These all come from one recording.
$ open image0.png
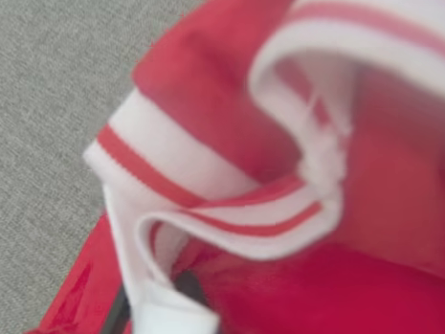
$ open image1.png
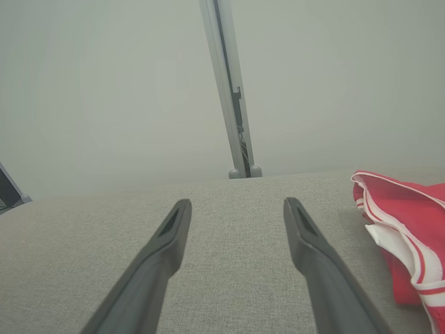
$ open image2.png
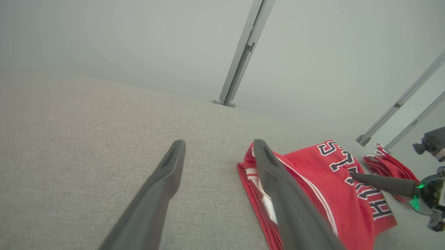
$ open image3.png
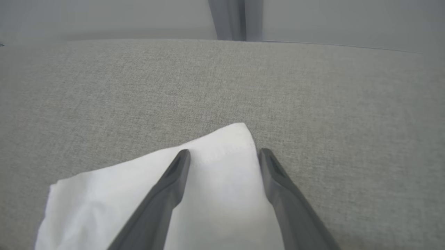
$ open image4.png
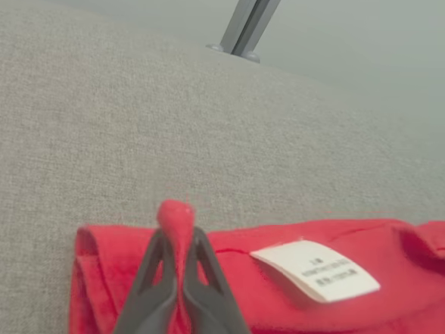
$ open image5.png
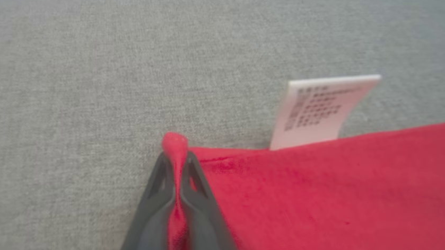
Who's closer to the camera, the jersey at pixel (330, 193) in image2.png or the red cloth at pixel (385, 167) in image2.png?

The jersey.

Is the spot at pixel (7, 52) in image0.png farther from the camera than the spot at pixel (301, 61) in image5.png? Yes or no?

Yes.

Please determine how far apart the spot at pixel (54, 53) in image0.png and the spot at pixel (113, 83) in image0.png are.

0.030 meters.

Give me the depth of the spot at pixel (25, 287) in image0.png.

0.139 meters.

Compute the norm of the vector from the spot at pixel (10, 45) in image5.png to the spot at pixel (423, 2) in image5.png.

0.273 meters.

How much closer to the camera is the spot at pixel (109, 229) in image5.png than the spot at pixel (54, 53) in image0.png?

0.091 meters.

